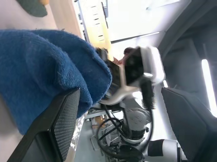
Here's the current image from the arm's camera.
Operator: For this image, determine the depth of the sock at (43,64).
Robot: About 90 mm.
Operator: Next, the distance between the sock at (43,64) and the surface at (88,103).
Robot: Best guess: 49 mm.
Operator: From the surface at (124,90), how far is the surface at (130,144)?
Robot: Around 187 mm.
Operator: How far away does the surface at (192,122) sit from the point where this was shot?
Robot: Roughly 67 mm from the viewpoint.
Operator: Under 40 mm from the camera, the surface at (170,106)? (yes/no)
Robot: No
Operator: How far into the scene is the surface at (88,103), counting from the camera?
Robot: About 116 mm.
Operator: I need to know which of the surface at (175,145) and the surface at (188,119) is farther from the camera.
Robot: The surface at (175,145) is further away.
